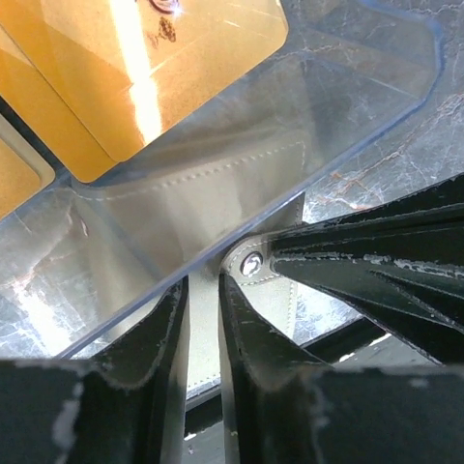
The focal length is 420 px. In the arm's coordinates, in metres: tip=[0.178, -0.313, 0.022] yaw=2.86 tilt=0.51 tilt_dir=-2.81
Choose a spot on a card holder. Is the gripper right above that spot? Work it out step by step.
Card holder: at (273, 299)
Where the gripper would land: (199, 278)
Offset right in the image ~ 0.033 m
Offset up in the image ~ -0.023 m
Image right, in the arm's axes = (cos(yaw), sin(yaw)) = (cos(2.86), sin(2.86)) = (-0.961, 0.278)
Image up, in the arm's axes = (-sin(yaw), cos(yaw)) = (-0.278, -0.961)
Move = offset right * image right + offset up * image up = 0.033 * (-0.961, 0.278) + (-0.023) * (-0.278, -0.961) = (-0.025, 0.031) m
Target = tip + move = (0.178, -0.313) + (-0.025, 0.031) = (0.153, -0.282) m
Distance to move = sqrt((-0.025)**2 + 0.031**2) = 0.040 m
Lined up (within 0.02 m)? 0.040 >= 0.02, so no
